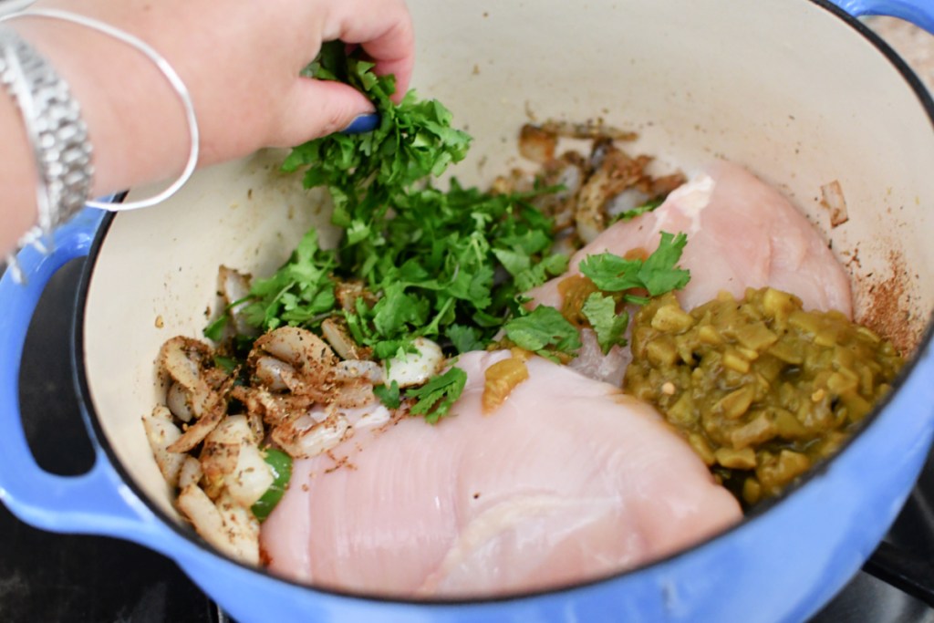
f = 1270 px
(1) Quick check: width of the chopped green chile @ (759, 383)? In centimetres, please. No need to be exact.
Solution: Roughly 8 centimeters
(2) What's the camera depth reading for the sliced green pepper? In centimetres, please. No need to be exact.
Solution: Roughly 43 centimeters
